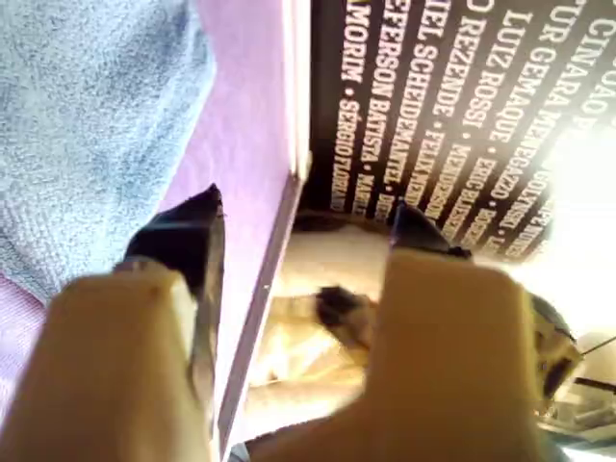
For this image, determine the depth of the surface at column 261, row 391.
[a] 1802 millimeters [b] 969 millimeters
[b] 969 millimeters

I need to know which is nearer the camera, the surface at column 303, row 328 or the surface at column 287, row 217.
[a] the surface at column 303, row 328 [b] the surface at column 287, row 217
[b] the surface at column 287, row 217

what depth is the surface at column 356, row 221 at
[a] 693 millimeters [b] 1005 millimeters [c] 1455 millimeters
[b] 1005 millimeters

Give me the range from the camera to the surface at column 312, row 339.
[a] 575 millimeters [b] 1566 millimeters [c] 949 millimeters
[c] 949 millimeters

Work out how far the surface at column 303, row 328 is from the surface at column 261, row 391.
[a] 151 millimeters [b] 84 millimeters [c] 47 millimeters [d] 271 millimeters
[a] 151 millimeters

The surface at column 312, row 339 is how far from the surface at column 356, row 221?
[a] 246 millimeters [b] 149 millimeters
[a] 246 millimeters

